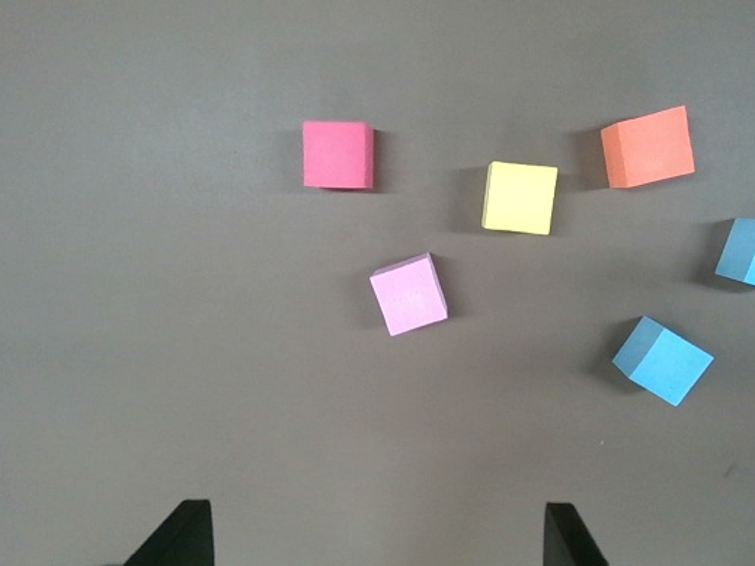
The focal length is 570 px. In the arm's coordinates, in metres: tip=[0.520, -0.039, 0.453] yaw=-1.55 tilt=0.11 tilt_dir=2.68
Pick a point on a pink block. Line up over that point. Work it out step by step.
Pink block: at (406, 287)
Going straight down, the gripper lands at: (423, 310)
Offset right in the picture ~ -0.015 m
Offset up in the picture ~ 0.024 m
Picture right, in the arm's axes = (cos(yaw), sin(yaw)) = (cos(-1.55), sin(-1.55)) = (0.021, -1.000)
Picture up, in the arm's axes = (-sin(yaw), cos(yaw)) = (1.000, 0.021)
Move = offset right * picture right + offset up * picture up = -0.015 * (0.021, -1.000) + 0.024 * (1.000, 0.021) = (0.024, 0.016) m
Goal = tip + move = (0.520, -0.039) + (0.024, 0.016) = (0.544, -0.023) m
Length of the move = sqrt(0.024**2 + 0.016**2) = 0.029 m
Lined up before moving (within 0.02 m)? 0.029 >= 0.02, so no
